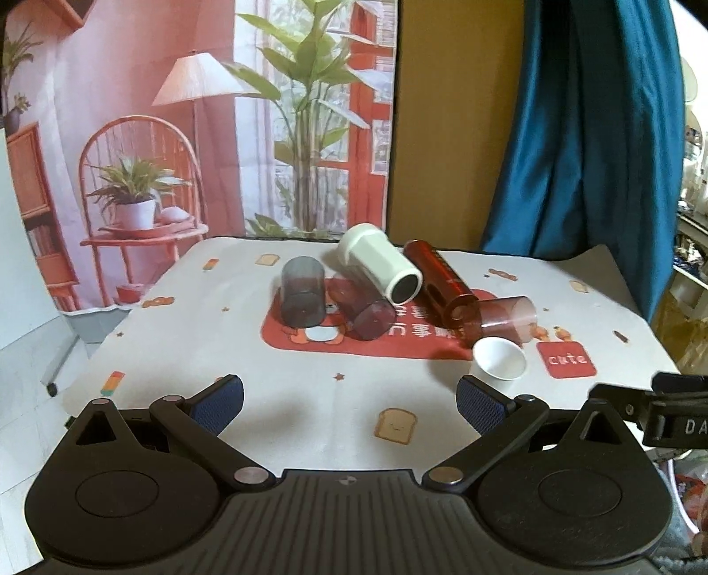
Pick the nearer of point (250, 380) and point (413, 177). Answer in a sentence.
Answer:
Point (250, 380) is closer to the camera.
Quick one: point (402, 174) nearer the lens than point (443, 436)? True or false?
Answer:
False.
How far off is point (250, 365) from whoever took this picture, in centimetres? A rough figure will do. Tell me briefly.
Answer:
Estimated at 39cm.
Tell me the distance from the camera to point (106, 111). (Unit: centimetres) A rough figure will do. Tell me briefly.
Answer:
58cm, roughly.
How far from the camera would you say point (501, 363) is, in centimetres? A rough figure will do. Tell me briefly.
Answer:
About 35cm from the camera.
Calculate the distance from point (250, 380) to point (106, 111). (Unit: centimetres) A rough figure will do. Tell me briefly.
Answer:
Somewhere around 80cm.
